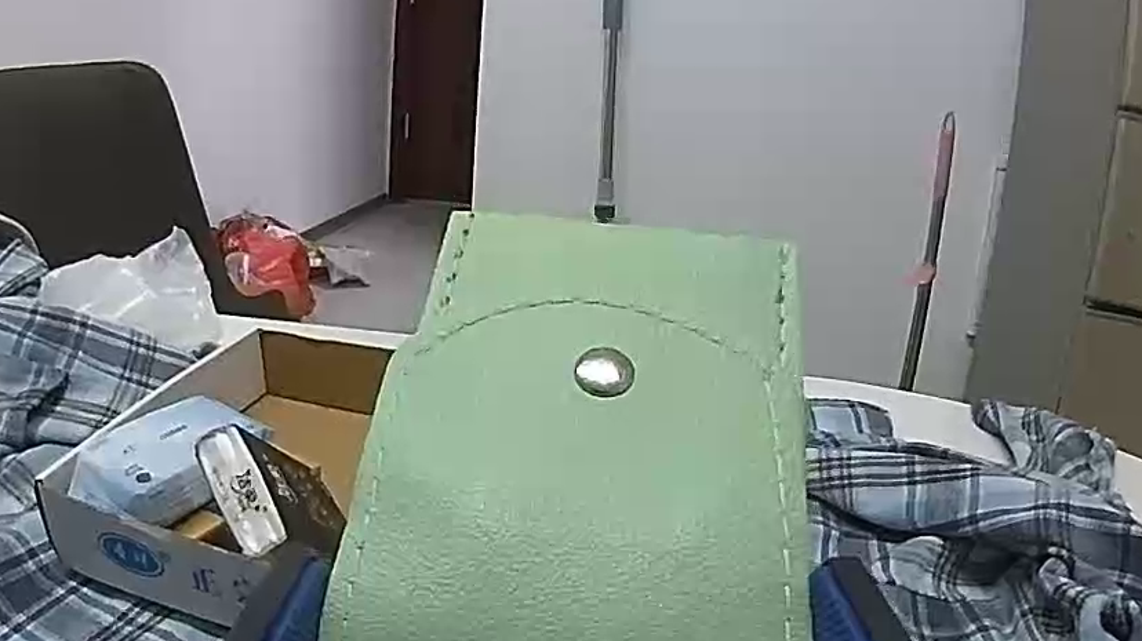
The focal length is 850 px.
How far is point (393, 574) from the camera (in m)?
0.12
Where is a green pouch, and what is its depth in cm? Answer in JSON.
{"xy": [551, 549], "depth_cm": 12.1}
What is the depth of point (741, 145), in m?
1.42
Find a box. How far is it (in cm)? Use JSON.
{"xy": [313, 388], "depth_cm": 45.0}
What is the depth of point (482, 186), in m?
1.54
